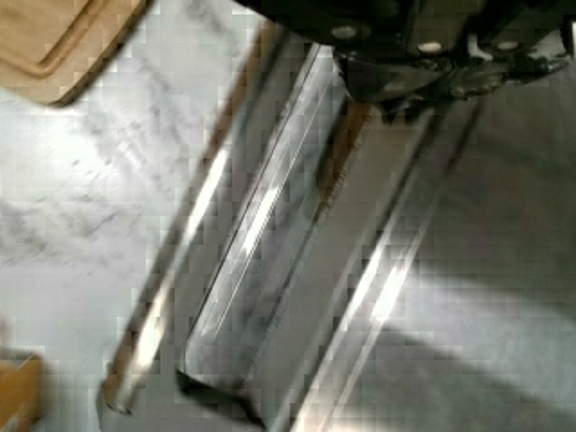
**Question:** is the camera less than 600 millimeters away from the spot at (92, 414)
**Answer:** Yes.

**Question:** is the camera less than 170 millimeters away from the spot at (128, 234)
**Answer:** No.

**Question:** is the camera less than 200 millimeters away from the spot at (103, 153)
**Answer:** No.

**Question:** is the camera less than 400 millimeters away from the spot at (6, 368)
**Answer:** Yes.

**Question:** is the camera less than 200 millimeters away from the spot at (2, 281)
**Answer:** No.

